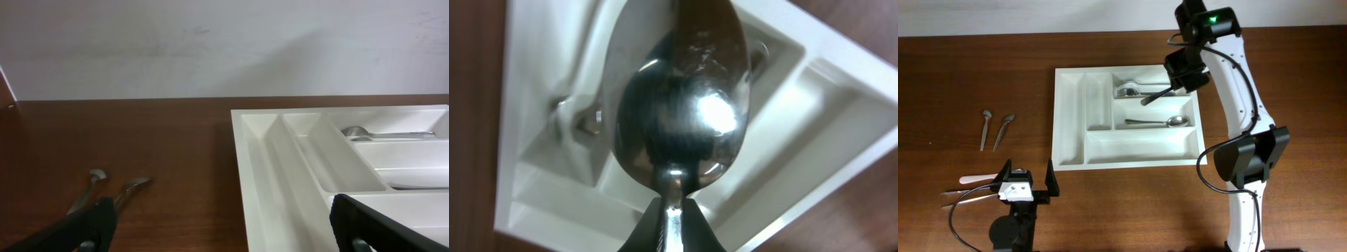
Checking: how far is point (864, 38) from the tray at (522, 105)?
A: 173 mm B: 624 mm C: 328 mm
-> C
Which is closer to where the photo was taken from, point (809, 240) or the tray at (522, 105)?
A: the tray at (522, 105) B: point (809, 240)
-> A
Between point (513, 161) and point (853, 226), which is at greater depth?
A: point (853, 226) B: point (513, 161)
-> A
